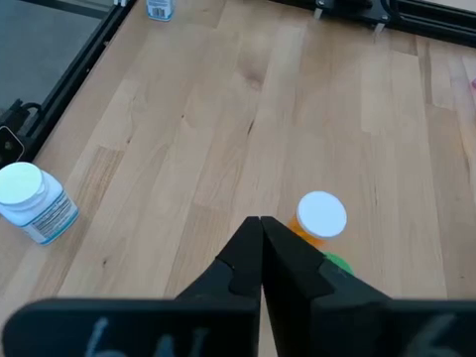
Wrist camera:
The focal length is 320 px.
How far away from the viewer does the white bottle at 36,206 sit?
26.6 cm
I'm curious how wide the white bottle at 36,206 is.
4.8 cm
